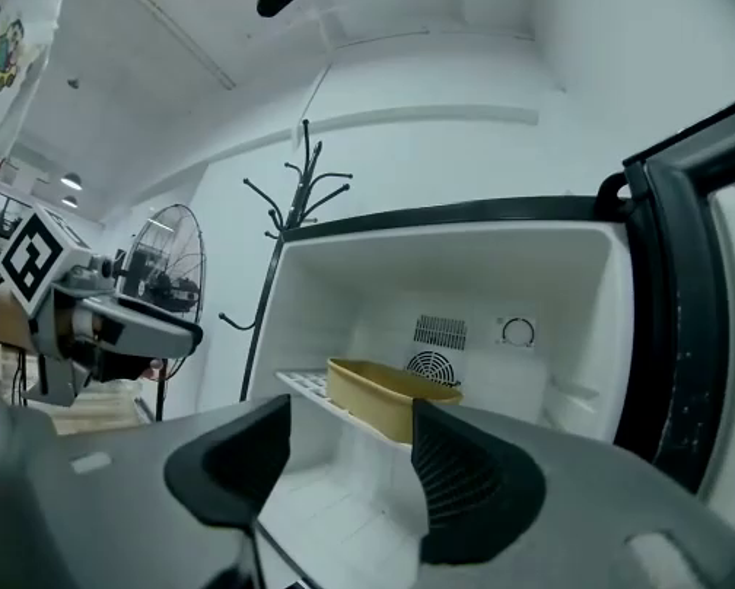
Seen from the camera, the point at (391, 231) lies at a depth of 21.1 cm.
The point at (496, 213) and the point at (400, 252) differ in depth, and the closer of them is the point at (496, 213).
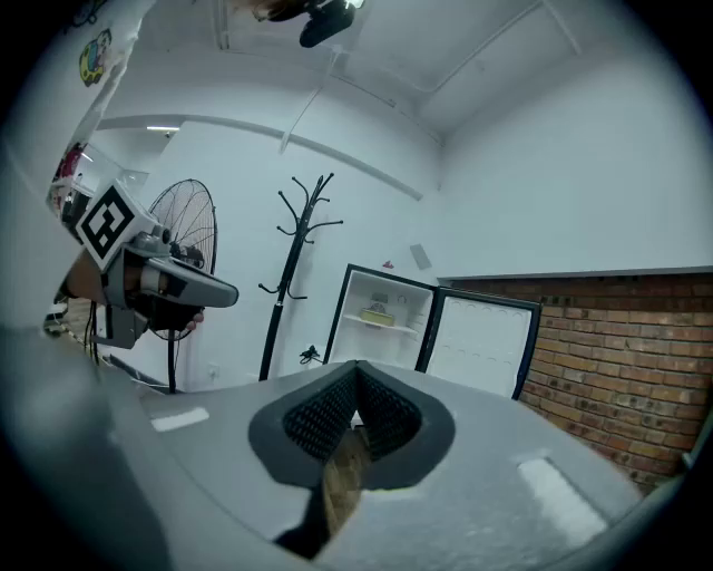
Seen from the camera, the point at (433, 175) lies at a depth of 131.3 cm.
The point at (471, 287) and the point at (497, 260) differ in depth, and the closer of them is the point at (497, 260).
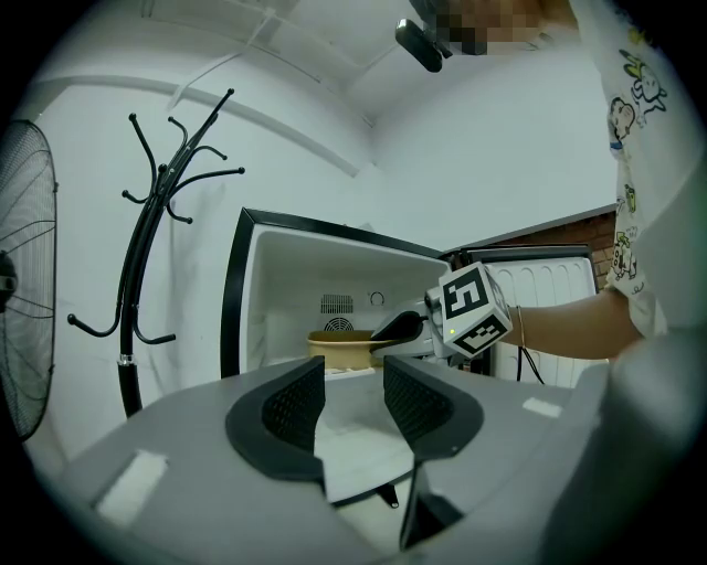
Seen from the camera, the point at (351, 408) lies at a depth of 37.1 cm.
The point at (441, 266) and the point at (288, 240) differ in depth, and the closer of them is the point at (288, 240).
